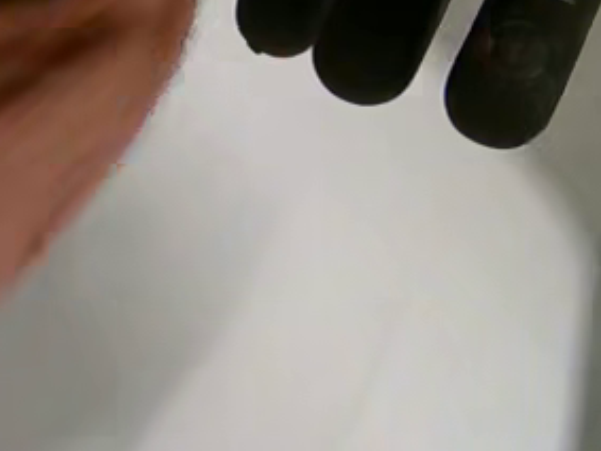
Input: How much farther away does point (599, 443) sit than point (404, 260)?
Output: 318 millimetres.
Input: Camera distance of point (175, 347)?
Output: 285 millimetres.
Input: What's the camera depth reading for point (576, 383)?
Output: 493 millimetres.
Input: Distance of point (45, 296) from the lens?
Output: 257 millimetres.
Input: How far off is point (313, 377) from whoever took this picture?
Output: 329 millimetres.
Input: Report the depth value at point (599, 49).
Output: 588 millimetres.
